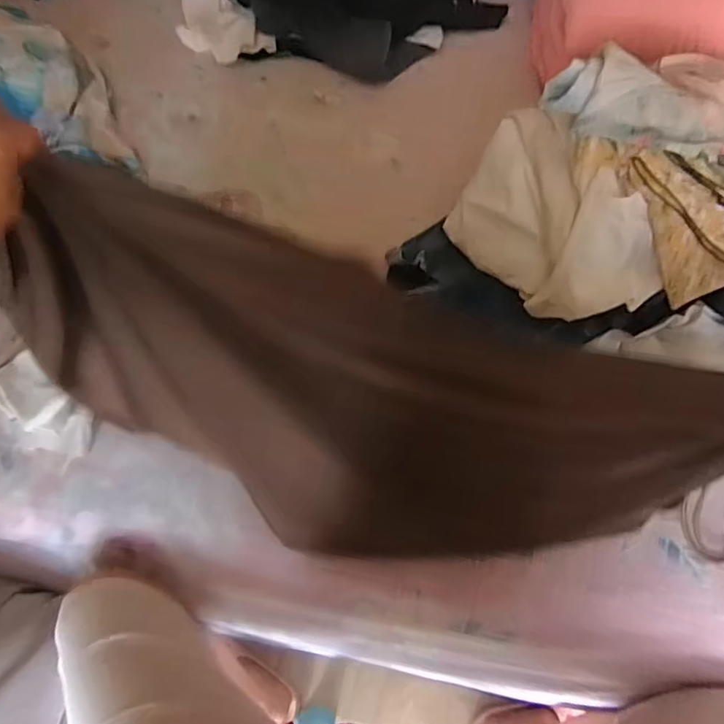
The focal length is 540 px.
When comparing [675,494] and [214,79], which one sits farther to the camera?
[214,79]

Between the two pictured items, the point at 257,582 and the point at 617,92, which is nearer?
the point at 617,92

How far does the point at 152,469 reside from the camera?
27.80 inches

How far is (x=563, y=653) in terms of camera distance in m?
0.654

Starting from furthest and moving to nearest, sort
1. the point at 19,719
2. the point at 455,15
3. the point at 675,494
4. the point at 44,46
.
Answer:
the point at 455,15, the point at 44,46, the point at 19,719, the point at 675,494

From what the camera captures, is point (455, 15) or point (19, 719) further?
point (455, 15)

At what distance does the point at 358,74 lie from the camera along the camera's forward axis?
1083 mm

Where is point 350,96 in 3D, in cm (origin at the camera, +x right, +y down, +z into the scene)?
(-2.2, -51.4, 105.5)

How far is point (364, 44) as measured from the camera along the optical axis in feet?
3.604

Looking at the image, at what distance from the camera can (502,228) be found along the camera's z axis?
72.3 centimetres

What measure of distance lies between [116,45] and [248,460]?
3.616 feet

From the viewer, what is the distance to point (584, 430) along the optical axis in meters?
0.641

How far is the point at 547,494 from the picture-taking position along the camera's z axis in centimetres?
65.1

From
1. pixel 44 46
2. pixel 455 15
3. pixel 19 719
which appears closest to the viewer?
pixel 19 719

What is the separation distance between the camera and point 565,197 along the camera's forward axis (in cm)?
64.9

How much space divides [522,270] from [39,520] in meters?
0.734

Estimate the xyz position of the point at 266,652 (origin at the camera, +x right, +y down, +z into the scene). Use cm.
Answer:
(-18.2, 55.1, 100.6)

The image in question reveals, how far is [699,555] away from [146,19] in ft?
4.985

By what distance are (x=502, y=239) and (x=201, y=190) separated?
536 mm

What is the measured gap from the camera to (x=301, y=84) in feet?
3.541

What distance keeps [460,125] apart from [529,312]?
1.593 feet

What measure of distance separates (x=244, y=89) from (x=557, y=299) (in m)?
0.801

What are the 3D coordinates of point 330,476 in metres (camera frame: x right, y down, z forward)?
(-0.041, 0.146, 0.683)
